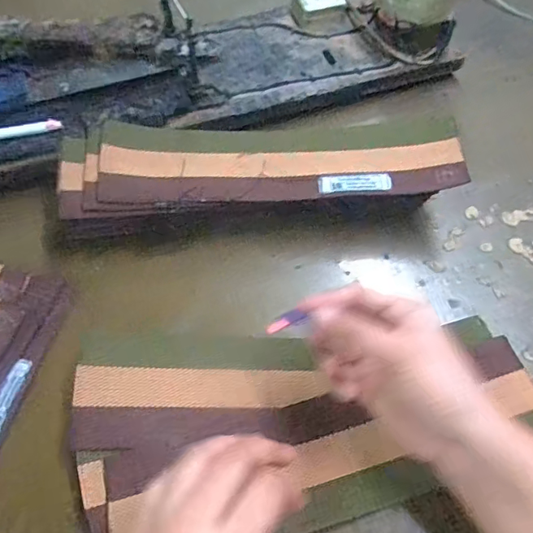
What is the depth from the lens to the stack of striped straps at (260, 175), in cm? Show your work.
Edge pixels: (58, 177), (468, 172)
Actual span across the line of sight ≈ 33.5 cm
Span in pixels = sqrt((468 - 58)^2 + (177 - 172)^2) = 410 px
Focal length ≈ 500 px
Distance from the camera = focal length * actual span / span in pixels = 500 * 33.5 / 410 = 40.9 cm
